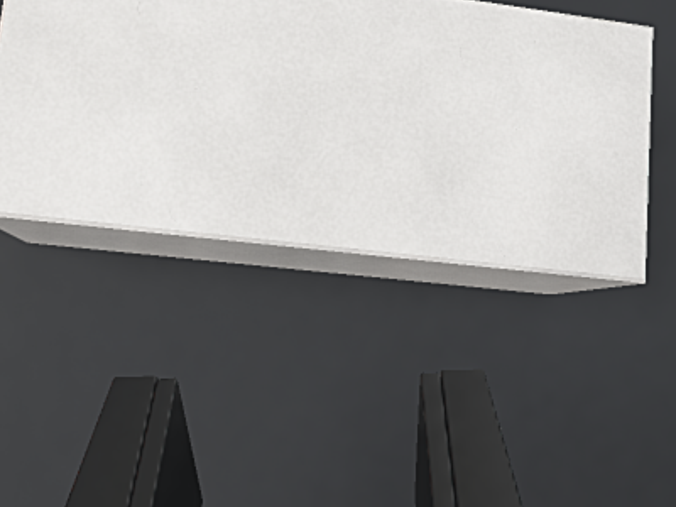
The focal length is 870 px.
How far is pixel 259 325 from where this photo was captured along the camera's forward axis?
20.3cm

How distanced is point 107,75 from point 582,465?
141 mm

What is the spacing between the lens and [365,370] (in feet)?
0.673

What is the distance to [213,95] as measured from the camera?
0.156 m

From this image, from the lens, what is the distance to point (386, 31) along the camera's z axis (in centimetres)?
16.2

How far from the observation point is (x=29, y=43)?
15.2cm

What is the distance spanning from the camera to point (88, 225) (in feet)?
0.498

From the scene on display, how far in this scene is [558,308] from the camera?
213 millimetres

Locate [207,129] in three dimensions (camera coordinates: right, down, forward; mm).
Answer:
(-23, -22, 156)

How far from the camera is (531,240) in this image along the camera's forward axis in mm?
162

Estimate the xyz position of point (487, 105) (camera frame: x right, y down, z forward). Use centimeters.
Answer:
(2.8, -2.8, 16.4)
